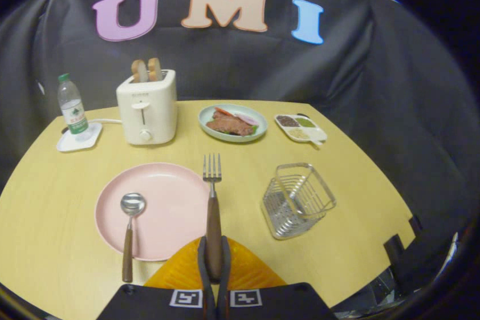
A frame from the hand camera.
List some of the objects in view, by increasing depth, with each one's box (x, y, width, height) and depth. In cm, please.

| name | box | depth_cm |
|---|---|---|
| spoon with wooden handle | [121, 193, 25, 90] | 30.0 |
| pink plate | [95, 163, 114, 98] | 30.8 |
| clear plastic bottle | [58, 73, 34, 68] | 34.6 |
| white toaster | [116, 70, 61, 75] | 37.8 |
| small white tray | [56, 123, 47, 29] | 43.0 |
| cooked meat | [206, 111, 48, 25] | 50.0 |
| white divided sauce dish | [274, 114, 53, 31] | 57.0 |

